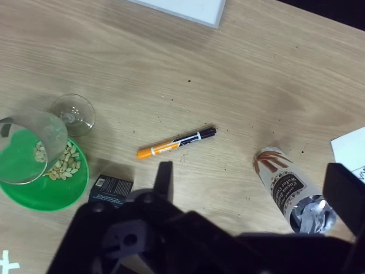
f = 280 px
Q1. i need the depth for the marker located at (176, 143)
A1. The marker located at (176, 143) lies at roughly 52.6 cm from the camera.

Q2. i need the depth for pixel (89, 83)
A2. Pixel (89, 83) lies at roughly 51.4 cm from the camera.

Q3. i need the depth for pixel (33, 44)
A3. Pixel (33, 44) lies at roughly 49.7 cm from the camera.

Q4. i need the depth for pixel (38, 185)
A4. Pixel (38, 185) lies at roughly 54.6 cm from the camera.

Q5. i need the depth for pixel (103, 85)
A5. Pixel (103, 85) lies at roughly 51.5 cm from the camera.

